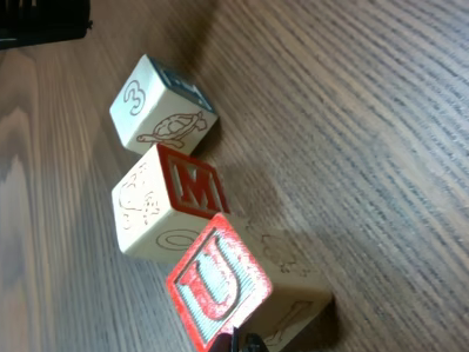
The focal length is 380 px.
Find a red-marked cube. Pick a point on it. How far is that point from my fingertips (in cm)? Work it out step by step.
Where the fingertips would meet: at (238, 351), depth: about 9.5 cm
Red-marked cube: at (247, 286), depth: about 9.5 cm
Ahead = object depth - fingertip depth = 9.5 - 9.5 = 0.0 cm
Right of the fingertips: about 0.2 cm
Down from the fingertips: about -1.6 cm
Total distance = sqrt(ahead^2 + right^2 + down^2) = sqrt(0.0^2 + 0.2^2 + (-1.6)^2) = 1.6 cm
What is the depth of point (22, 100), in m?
0.371
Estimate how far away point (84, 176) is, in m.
0.240
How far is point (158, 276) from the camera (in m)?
0.168
